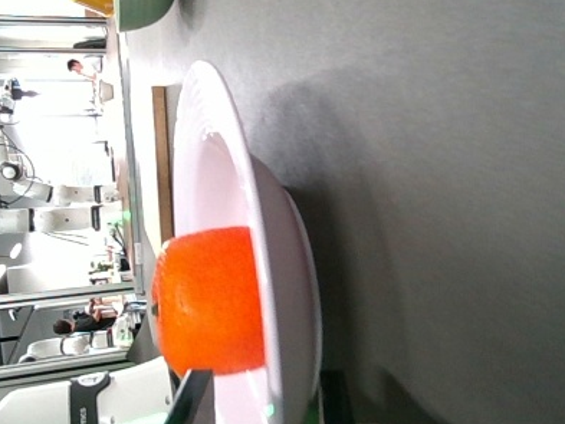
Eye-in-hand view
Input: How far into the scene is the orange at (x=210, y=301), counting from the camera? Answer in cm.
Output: 21.1
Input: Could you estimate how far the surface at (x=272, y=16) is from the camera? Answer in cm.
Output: 24.8
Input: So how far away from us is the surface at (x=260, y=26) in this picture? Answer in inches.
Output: 10.5
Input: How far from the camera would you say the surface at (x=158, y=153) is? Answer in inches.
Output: 27.2
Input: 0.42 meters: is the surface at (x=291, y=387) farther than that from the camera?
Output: nope
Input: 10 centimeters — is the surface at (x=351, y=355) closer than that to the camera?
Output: nope
